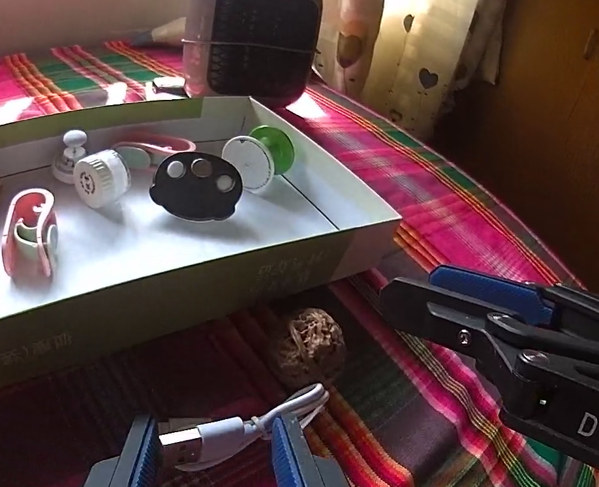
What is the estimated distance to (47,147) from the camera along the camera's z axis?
0.20m

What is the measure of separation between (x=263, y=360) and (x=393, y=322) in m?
0.05

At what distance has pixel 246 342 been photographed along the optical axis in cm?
15.8

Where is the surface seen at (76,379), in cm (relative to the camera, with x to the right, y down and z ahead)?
(-7.8, 4.6, 12.0)

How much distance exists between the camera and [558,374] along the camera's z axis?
0.249ft

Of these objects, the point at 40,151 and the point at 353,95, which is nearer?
the point at 40,151

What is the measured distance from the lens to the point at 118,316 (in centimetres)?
12.0

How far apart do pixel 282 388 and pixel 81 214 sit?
132 millimetres

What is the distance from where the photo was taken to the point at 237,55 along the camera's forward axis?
31.1 cm

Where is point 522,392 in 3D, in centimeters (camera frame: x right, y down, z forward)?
(5.6, 3.2, 8.3)

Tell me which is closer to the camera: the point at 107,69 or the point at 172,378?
the point at 172,378

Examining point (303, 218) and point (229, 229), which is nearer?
point (229, 229)

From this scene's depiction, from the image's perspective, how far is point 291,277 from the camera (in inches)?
6.75

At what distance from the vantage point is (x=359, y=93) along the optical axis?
0.56m

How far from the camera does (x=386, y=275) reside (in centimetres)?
22.5

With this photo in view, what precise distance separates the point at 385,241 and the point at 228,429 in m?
0.13

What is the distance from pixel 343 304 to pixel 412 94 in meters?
0.87

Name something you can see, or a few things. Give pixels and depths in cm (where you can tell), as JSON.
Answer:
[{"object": "white USB cable", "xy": [215, 439]}, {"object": "small heater", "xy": [252, 34], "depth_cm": 30.4}, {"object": "shallow green box", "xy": [111, 324], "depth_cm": 12.0}, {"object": "pink clip", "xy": [29, 236], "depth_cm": 14.9}, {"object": "black disc", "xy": [192, 190], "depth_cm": 20.0}]
